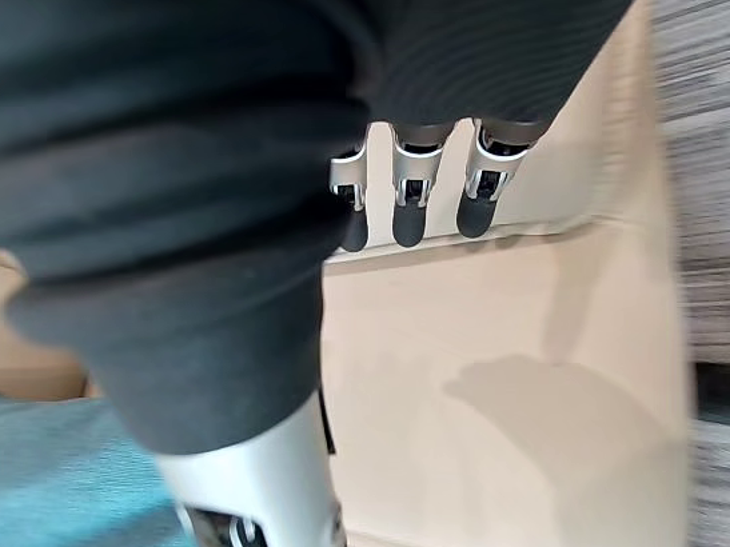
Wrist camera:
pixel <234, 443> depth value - 6 centimeters
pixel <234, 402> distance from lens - 6 centimeters
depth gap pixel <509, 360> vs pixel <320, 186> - 17 centimeters
